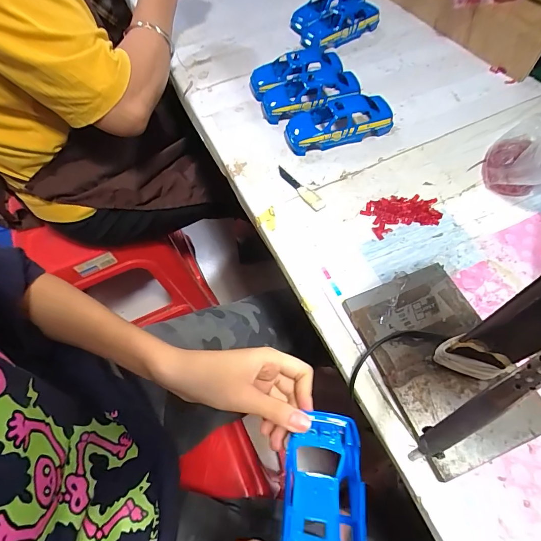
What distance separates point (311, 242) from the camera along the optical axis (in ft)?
1.145

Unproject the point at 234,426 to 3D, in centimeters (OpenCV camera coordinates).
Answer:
(-5.9, 25.7, 55.6)

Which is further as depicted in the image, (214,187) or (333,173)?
(214,187)

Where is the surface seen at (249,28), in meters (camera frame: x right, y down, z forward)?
(-0.034, -0.392, 0.535)

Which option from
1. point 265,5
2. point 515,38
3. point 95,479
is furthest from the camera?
point 265,5

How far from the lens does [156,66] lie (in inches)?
18.09

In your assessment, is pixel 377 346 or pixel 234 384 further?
pixel 377 346

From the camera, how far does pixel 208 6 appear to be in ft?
1.863

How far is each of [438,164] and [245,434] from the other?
494mm

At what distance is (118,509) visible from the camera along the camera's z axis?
1.043 feet

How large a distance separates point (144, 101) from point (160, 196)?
19.7cm

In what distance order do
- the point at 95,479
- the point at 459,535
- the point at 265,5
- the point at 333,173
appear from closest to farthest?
the point at 459,535, the point at 95,479, the point at 333,173, the point at 265,5

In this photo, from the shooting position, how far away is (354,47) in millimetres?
512

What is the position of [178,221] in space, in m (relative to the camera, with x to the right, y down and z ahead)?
(-0.184, -0.099, 0.667)

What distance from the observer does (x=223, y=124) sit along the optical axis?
45.3 centimetres

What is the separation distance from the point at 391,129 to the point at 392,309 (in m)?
0.242

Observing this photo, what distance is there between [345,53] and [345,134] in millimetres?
183

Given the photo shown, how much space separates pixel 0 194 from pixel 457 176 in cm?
78.4

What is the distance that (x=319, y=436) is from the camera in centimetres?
27.1

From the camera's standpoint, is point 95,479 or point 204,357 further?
point 95,479

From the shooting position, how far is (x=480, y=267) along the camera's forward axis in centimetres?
32.1

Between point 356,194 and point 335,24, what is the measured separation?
0.331 meters

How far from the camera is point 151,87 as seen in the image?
1.492ft
